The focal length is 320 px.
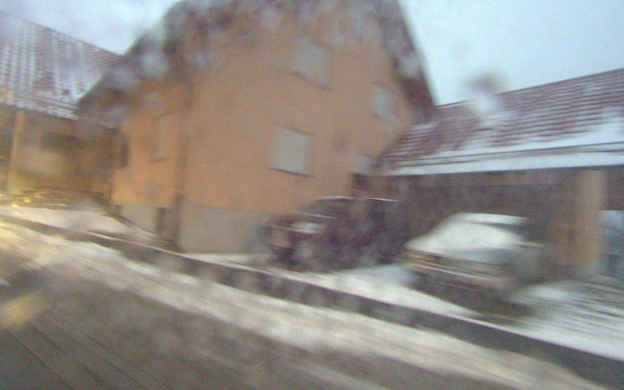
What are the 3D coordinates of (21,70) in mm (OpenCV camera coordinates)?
(-10193, -4468, 11200)

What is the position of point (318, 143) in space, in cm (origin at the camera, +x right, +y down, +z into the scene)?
(16, -178, 981)

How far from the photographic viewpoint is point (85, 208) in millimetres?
11353

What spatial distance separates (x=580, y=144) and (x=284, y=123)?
7.27 meters

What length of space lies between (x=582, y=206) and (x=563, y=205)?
1.23 ft

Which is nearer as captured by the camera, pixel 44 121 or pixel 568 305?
pixel 568 305

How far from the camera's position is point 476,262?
5.32m

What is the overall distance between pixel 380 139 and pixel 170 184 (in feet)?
25.0

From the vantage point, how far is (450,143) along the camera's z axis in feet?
35.9

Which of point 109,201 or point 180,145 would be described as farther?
point 109,201

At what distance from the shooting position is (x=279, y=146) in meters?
8.81

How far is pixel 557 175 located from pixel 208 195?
8677 millimetres

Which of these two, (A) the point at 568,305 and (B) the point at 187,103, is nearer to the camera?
(A) the point at 568,305

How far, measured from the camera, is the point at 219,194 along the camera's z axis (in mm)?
7479

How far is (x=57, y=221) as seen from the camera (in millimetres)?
8266

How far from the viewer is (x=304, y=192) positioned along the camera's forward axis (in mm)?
9438

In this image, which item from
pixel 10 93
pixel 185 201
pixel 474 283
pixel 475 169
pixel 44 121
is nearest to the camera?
pixel 474 283

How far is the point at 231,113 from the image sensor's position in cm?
769

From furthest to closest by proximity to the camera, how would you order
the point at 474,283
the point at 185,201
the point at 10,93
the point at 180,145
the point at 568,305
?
the point at 10,93
the point at 180,145
the point at 185,201
the point at 568,305
the point at 474,283

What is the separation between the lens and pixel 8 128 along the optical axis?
56.1ft

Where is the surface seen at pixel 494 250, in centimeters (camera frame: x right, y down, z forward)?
(332, 82, 588)

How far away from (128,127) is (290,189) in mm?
6404

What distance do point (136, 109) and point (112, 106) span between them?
2959 mm
